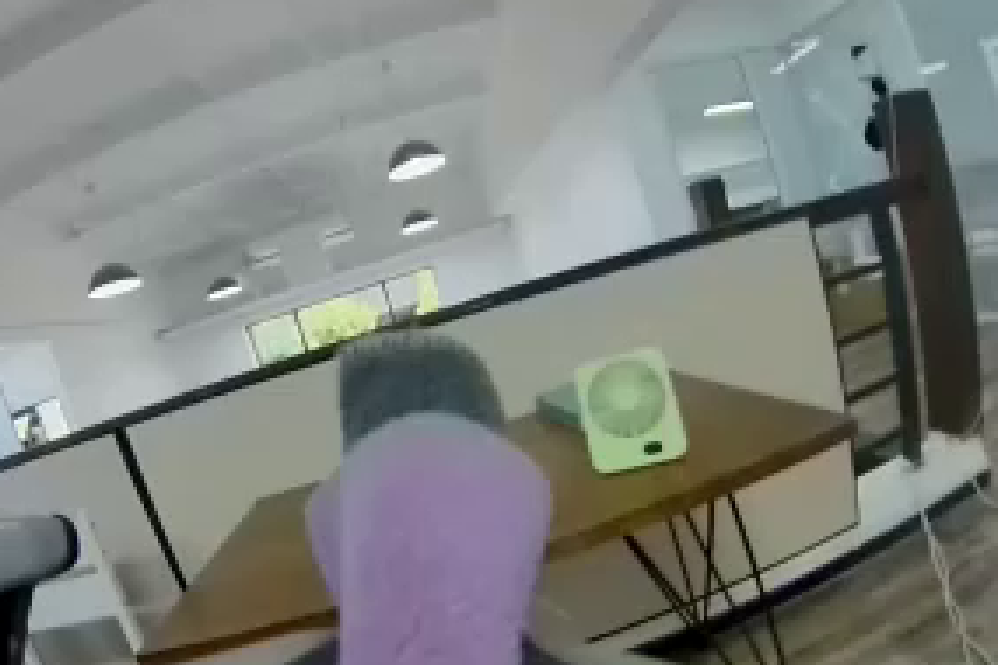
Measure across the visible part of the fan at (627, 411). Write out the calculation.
Actual size ≈ 14.4 cm
Endpoints: (578, 426), (676, 398)
Size in the image = sqrt((676 - 578)^2 + (426 - 398)^2) = 102 px
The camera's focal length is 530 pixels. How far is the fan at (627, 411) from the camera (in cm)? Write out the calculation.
Depth = focal length * actual size / size in the image = 530 * 14.4 / 102 = 74.8 cm
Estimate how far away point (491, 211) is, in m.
7.042
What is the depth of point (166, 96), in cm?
412.0
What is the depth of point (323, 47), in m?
4.294
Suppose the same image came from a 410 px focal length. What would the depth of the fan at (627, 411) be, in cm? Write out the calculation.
Depth = focal length * actual size / size in the image = 410 * 14.4 / 102 = 57.9 cm
